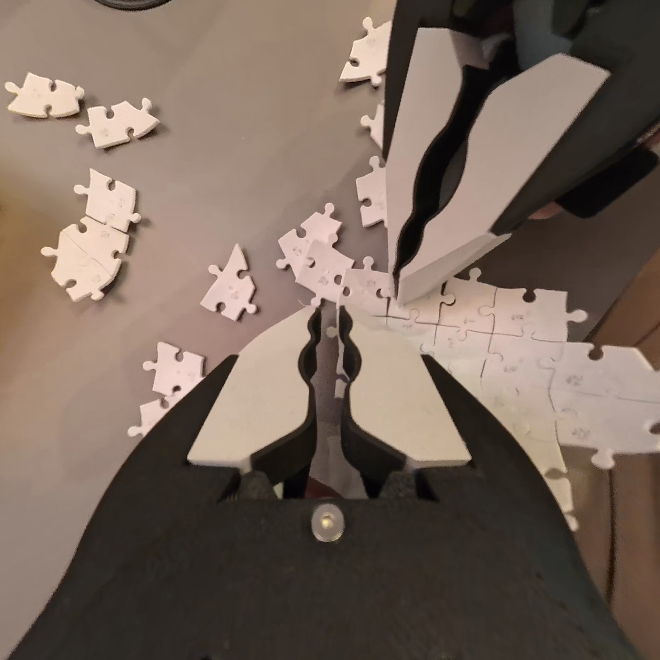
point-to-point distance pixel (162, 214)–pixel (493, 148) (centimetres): 16.9
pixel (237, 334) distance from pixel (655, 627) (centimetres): 29.3
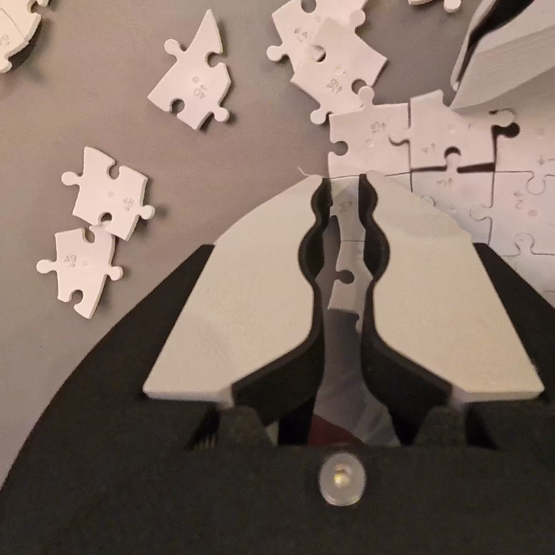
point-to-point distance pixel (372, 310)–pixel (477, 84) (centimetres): 7.3
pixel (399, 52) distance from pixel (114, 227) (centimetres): 12.9
